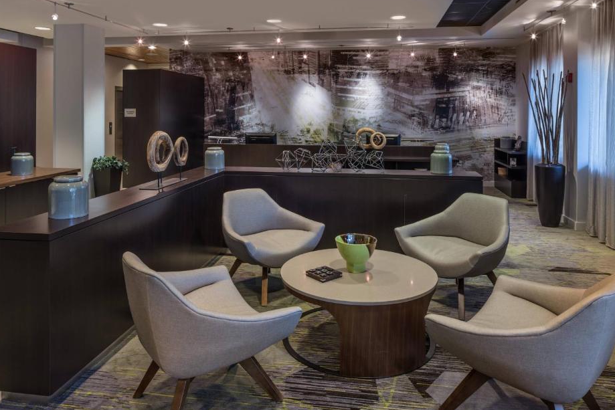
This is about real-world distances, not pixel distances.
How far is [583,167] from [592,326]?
5426 millimetres

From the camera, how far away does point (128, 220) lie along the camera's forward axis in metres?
3.01

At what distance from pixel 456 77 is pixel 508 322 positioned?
8749mm

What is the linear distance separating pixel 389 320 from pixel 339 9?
5.61m

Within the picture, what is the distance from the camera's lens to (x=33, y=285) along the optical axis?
2.28m

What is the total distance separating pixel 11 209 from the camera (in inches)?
188

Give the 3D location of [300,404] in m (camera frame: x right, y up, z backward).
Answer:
(-0.03, -0.97, -2.37)

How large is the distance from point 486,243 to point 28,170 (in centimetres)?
459

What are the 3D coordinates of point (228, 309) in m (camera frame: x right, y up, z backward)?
(-0.39, -0.52, -2.42)

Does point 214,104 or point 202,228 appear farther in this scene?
point 214,104

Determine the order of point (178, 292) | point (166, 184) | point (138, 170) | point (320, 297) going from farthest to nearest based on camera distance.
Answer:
1. point (138, 170)
2. point (166, 184)
3. point (320, 297)
4. point (178, 292)

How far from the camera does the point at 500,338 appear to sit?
1.89 metres

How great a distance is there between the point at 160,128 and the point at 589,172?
6.53 metres

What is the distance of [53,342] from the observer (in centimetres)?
233

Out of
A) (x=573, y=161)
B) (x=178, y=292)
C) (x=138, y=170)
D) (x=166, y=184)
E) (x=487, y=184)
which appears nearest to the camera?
(x=178, y=292)

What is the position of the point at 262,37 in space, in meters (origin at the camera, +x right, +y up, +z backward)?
(-0.85, 3.18, -9.29)

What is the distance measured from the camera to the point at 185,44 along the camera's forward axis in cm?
939

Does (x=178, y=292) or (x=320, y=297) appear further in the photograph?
(x=320, y=297)

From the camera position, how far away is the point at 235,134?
10.9m

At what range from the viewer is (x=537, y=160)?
867 centimetres

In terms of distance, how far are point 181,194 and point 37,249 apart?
172 centimetres

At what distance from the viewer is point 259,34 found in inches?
361
